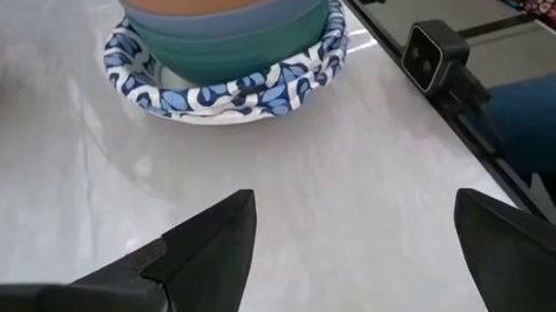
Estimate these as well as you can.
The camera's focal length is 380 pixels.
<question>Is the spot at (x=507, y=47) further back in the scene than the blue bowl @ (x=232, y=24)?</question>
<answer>yes</answer>
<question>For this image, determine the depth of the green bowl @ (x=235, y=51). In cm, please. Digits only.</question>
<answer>24.9</answer>
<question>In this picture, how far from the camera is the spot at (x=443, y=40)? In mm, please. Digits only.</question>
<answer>285</answer>
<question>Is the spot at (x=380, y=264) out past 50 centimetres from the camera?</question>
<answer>no</answer>
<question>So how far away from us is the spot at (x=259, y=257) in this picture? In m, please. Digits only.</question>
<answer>0.242</answer>
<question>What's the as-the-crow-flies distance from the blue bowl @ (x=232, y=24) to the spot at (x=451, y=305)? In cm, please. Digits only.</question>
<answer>21.4</answer>
